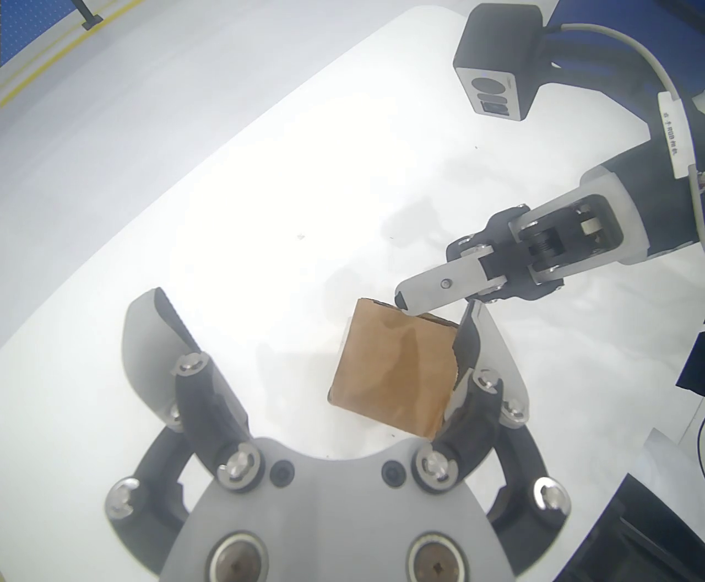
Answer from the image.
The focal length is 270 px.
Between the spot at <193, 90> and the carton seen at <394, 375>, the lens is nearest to the carton seen at <394, 375>.
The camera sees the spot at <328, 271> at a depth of thirty centimetres.
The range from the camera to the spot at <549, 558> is twenty-one centimetres.
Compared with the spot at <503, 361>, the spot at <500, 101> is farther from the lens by five centimetres.
